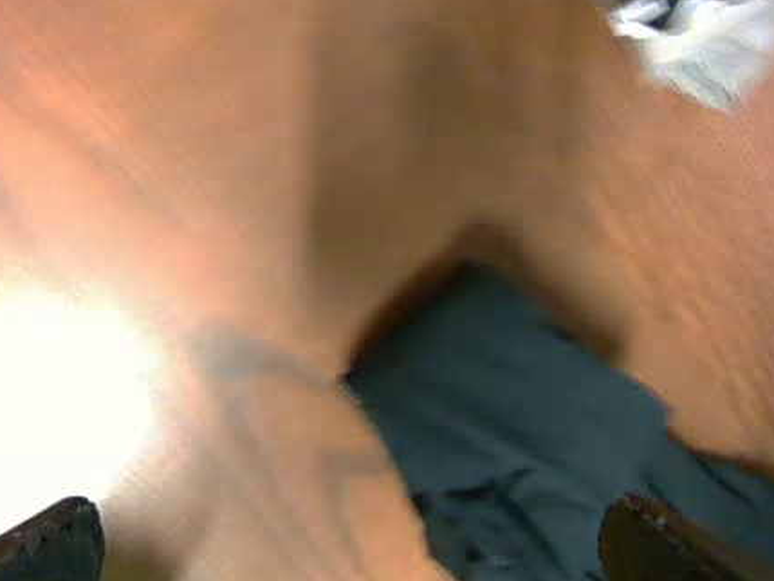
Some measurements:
**Project the fingertip-to-dark fabric at pixel (524,433) vector onto the approach axis: how long is it?
Options: 109 mm | 175 mm**
175 mm

**In which lateral direction, left or right, does the dark fabric at pixel (524,433) sit relative to the gripper?
Options: right | left**
right

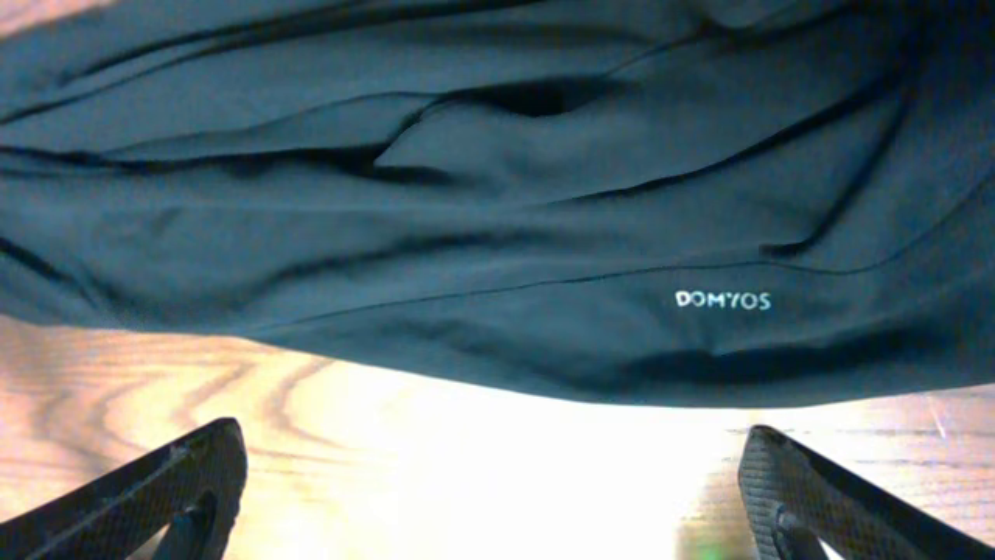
**Project the fingertip-to-dark fabric at pixel (451,189) vector onto the approach axis: how long is it?
Options: 170 mm | 341 mm | 85 mm**
170 mm

**In which lateral direction, left or right, does the dark fabric at pixel (451,189) sit relative to the gripper?
Options: left | right**
left

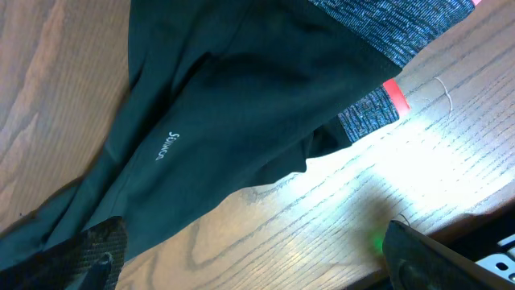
**Project the fingertip-to-dark fabric at pixel (249,68) vector onto the approach axis: how long is it?
Options: 69 mm | 126 mm**
126 mm

